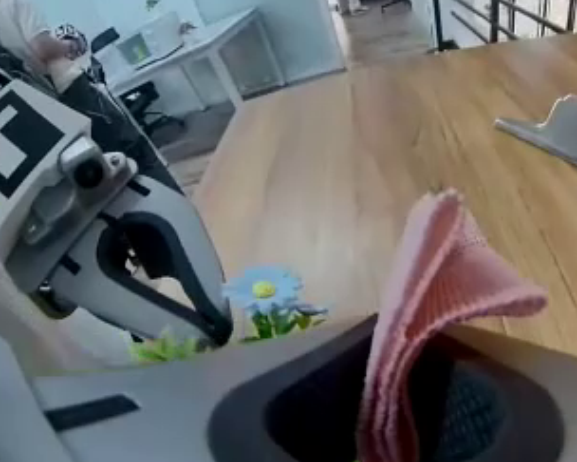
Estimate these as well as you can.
> How much distance lies between the spot at pixel [310, 128] and the spot at pixel [524, 322], point to point? I need it in centimetres.
about 39.8 cm
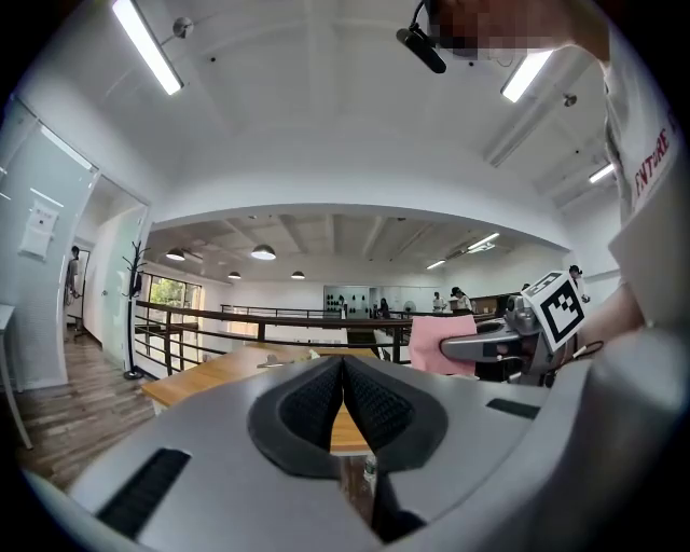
> How much distance lies between the spot at pixel [347, 165] and the spot at pixel [292, 190], point to point? I need it in centimetres.
about 67.7 cm
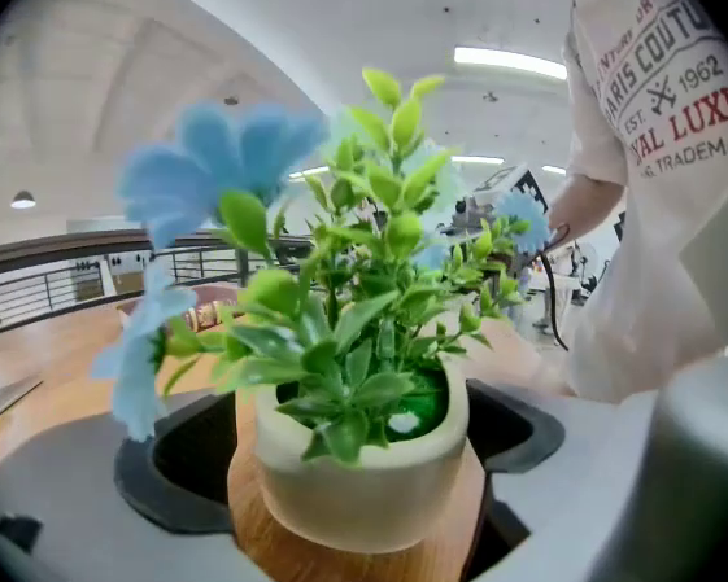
> How much distance lies between the spot at pixel [526, 189] and the spot at pixel [511, 183], point to point? I need it in centimetres.
about 2.0 cm
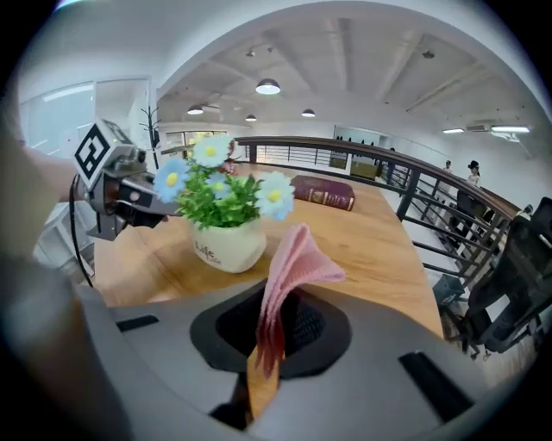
> How much distance lies between the spot at pixel [178, 164] and the spot at pixel [354, 232], point to point? I need it in centimetres.
about 34.5 cm
